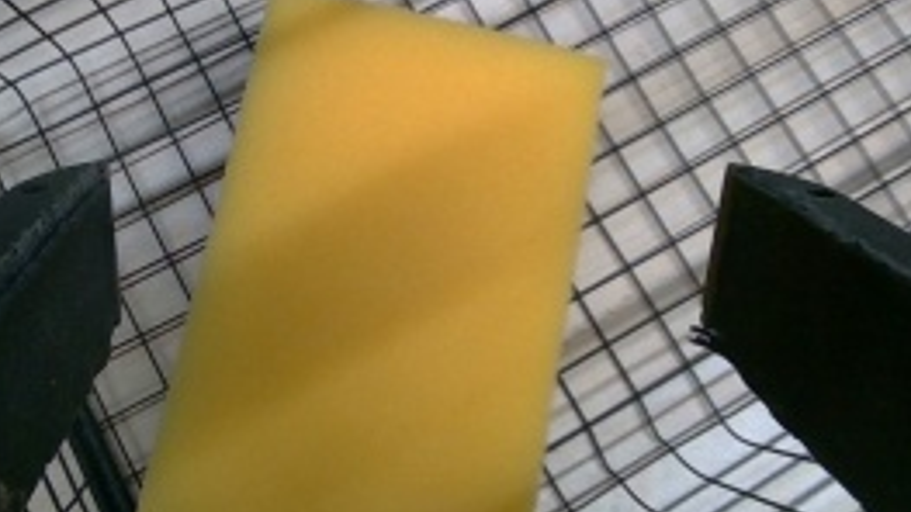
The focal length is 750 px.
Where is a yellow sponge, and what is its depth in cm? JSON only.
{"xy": [355, 437], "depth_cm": 13.3}
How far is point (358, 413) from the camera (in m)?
0.133
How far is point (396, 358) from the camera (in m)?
0.135
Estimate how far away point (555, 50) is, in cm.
14.9
